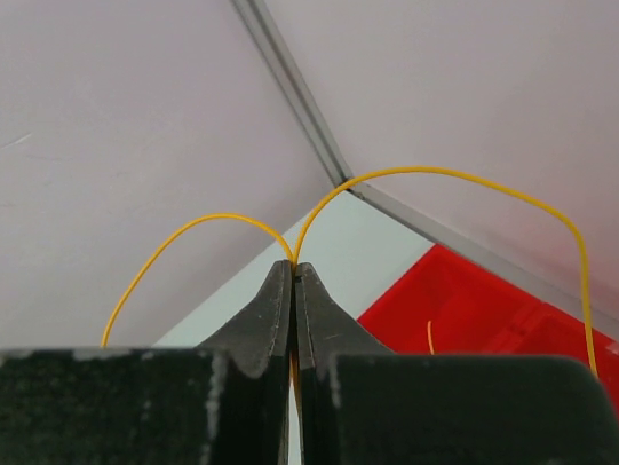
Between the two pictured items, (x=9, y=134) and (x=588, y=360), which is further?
(x=9, y=134)

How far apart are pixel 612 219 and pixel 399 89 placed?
22.3 centimetres

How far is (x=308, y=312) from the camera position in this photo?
9.9 cm

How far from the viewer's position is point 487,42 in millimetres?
314

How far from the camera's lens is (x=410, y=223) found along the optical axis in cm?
63.9

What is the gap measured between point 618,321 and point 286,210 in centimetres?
48.9

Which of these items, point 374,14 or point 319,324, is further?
point 374,14

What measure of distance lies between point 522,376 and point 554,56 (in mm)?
305

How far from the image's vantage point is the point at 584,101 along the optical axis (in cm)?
28.5

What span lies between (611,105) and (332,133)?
472mm

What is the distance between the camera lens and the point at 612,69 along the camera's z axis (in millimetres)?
254

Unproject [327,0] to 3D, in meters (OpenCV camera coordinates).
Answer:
(0.018, -0.233, 0.442)

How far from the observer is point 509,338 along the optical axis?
37.2 centimetres

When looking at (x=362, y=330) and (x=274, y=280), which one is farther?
(x=274, y=280)

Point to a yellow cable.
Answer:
[442,171]

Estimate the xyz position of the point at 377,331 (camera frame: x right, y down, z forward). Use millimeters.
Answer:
(68, 100, 459)

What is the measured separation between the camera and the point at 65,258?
0.607 meters

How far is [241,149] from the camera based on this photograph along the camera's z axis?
2.224ft
